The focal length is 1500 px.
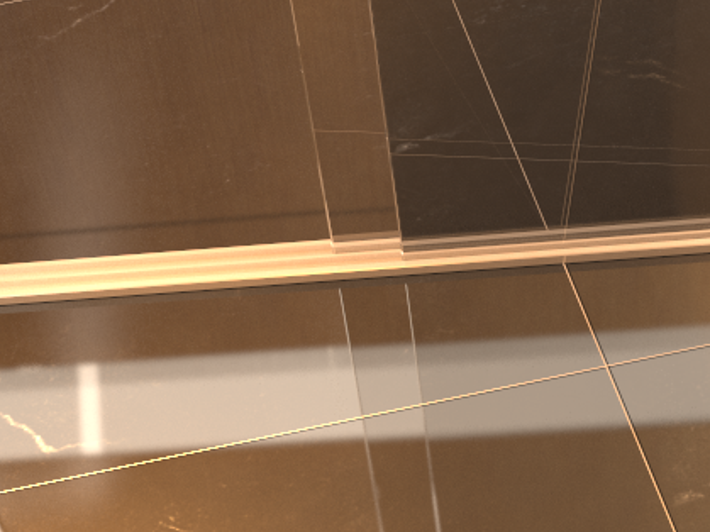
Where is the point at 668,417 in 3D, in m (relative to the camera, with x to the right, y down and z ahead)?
(0.44, 0.21, 2.11)

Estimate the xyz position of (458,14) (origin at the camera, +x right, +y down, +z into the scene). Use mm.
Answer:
(143, -347, 2068)

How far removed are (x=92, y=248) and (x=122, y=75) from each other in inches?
19.6

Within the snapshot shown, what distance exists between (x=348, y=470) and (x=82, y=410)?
0.43m

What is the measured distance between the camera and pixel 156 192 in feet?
8.59

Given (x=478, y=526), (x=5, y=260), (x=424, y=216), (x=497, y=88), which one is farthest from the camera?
(x=5, y=260)

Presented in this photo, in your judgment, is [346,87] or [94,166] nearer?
[346,87]

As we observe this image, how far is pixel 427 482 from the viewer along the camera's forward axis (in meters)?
2.08

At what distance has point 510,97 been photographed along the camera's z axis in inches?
85.1

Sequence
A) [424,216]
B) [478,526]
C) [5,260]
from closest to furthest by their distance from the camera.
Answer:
[478,526] → [424,216] → [5,260]

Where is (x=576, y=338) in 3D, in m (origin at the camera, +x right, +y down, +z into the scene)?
(0.33, 0.11, 2.25)

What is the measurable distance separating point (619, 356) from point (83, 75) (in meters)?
1.26

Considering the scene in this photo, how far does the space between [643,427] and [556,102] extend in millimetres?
479

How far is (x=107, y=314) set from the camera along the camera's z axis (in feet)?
7.89

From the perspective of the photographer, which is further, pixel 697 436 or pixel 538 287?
pixel 538 287

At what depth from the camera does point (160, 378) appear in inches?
90.0

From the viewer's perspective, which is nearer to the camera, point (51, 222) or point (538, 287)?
point (538, 287)

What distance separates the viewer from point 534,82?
2.14m

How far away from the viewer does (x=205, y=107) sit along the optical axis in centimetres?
278

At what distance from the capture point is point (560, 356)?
222 cm

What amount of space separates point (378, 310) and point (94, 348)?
45 cm

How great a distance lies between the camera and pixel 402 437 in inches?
84.4

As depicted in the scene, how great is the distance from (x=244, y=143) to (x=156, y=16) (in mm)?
491
